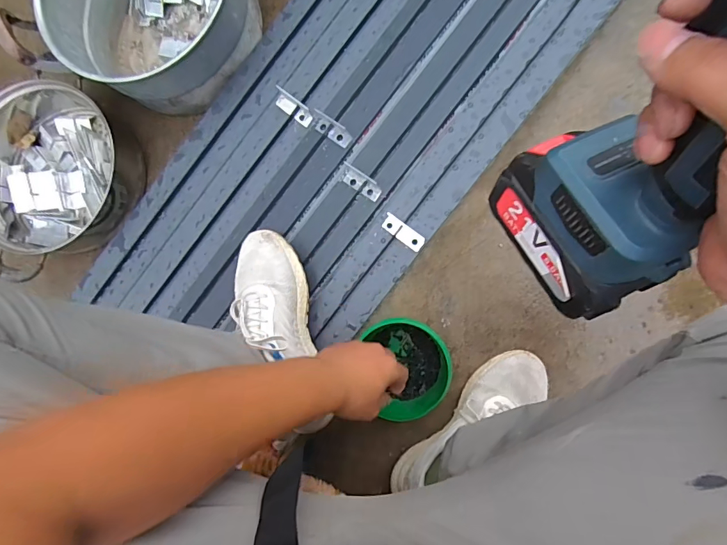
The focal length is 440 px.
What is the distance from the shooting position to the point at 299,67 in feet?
2.22

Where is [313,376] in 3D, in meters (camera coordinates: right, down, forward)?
(-0.043, 0.090, 0.382)

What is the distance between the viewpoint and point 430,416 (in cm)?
66.5

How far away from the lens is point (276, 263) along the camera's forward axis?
0.59 m

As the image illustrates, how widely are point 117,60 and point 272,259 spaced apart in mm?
481

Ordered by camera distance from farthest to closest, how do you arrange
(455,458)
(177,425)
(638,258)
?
(455,458), (177,425), (638,258)

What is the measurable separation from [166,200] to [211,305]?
184 mm

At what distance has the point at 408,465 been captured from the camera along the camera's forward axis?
61.0cm

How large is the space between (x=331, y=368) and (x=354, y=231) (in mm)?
280

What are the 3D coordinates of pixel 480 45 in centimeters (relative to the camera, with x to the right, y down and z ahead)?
(16.6, -32.1, 62.4)

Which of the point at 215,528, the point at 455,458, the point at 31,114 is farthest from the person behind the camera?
the point at 31,114

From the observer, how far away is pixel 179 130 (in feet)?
2.43

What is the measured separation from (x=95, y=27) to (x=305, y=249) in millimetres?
500

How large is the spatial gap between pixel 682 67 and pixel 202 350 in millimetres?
436

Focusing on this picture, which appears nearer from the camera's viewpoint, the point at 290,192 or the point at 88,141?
the point at 290,192

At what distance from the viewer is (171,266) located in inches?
27.49

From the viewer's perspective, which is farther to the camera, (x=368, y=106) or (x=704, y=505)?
(x=368, y=106)

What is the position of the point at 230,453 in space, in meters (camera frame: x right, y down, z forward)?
(-0.092, 0.126, 0.308)

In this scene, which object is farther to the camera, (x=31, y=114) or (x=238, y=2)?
(x=31, y=114)

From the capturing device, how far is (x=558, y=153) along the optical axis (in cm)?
25.0

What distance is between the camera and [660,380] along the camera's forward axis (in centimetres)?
27.6

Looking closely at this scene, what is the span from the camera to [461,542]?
0.32 metres

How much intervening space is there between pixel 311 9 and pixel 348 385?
57.5 centimetres
